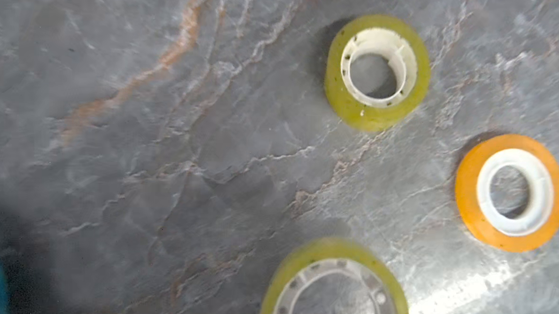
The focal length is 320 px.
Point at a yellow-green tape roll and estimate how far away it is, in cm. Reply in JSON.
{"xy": [383, 36], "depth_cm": 14.9}
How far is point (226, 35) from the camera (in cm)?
15.8
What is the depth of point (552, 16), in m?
0.175
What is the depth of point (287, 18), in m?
0.162
